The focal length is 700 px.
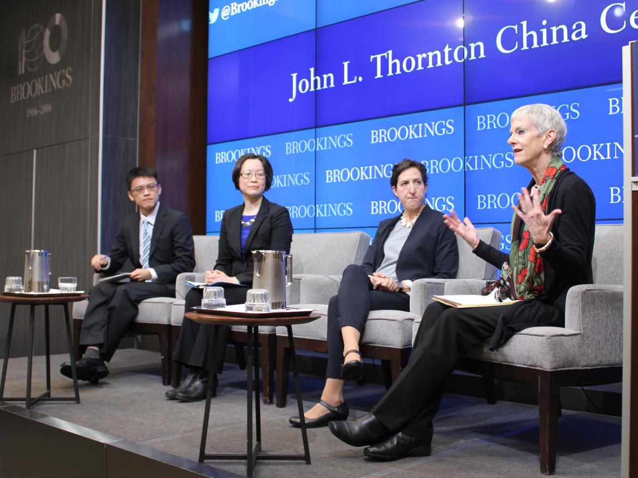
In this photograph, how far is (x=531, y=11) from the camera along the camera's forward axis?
377 centimetres

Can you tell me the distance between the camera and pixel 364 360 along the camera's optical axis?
4317mm

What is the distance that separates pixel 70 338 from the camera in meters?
3.23

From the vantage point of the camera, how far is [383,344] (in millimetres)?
2888

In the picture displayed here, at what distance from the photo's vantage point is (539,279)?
243 centimetres

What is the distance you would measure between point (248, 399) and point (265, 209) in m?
1.78

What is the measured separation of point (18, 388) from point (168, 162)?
2215 millimetres

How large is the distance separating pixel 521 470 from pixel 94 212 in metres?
4.13

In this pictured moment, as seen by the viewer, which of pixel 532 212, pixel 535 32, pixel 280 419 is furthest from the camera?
pixel 535 32

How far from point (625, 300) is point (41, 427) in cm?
188

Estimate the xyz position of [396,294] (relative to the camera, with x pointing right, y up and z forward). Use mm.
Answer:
(354, -256, 3194)

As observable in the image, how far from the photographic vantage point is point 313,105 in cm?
489

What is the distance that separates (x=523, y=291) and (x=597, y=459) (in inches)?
24.4

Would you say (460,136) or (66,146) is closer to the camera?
(460,136)

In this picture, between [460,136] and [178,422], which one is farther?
[460,136]

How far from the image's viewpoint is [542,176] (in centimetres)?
257

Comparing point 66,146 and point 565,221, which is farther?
point 66,146

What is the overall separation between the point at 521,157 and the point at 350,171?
2138mm

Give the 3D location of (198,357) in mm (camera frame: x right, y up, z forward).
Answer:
(-584, -576, 3416)

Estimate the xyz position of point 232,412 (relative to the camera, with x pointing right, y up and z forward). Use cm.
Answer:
(-39, -78, 318)

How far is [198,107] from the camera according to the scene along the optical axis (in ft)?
18.7

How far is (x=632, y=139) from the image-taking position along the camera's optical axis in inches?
61.7

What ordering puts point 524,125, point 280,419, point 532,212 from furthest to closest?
point 280,419
point 524,125
point 532,212
